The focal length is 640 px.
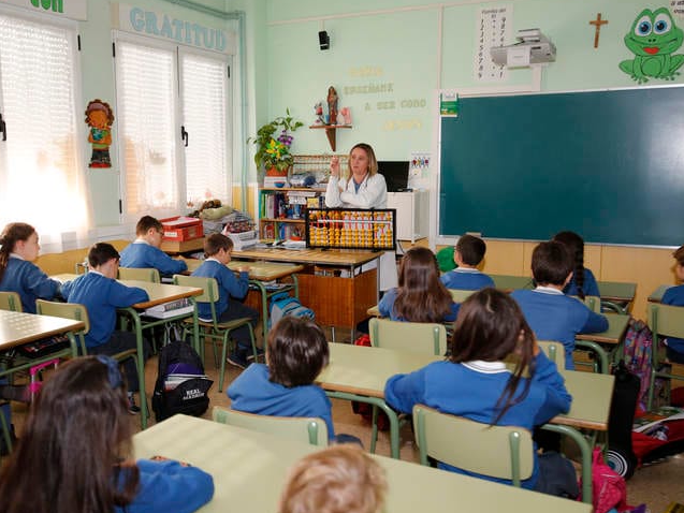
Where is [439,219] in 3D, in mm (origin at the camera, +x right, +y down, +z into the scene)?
(992, -377, 6492)

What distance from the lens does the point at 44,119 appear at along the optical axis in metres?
5.14

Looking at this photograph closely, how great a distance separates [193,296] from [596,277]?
3.78 metres

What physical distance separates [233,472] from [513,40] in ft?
17.9

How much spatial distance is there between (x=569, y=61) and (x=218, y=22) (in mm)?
3757

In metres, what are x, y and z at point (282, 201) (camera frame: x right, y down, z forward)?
(-0.66, -0.62, 7.09)

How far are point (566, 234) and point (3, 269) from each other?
3512 millimetres

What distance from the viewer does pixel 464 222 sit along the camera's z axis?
20.9ft

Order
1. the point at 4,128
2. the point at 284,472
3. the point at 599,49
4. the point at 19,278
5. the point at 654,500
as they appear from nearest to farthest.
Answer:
1. the point at 284,472
2. the point at 654,500
3. the point at 19,278
4. the point at 4,128
5. the point at 599,49

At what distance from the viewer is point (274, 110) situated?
291 inches

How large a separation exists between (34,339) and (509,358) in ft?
7.18

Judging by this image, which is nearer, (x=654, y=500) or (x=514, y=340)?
(x=514, y=340)

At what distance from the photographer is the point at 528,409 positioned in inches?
75.7

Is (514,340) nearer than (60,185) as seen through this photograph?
Yes

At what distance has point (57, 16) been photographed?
16.9 ft

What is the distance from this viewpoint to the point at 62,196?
5329mm

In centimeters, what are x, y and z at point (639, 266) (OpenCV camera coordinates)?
(266, 9, 575)

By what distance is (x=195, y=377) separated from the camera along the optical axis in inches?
147

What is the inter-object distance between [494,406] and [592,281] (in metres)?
2.36

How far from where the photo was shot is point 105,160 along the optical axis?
5697mm

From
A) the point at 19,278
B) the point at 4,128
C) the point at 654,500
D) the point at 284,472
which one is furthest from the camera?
the point at 4,128

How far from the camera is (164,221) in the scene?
6201 mm

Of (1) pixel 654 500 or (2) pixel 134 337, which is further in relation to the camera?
(2) pixel 134 337
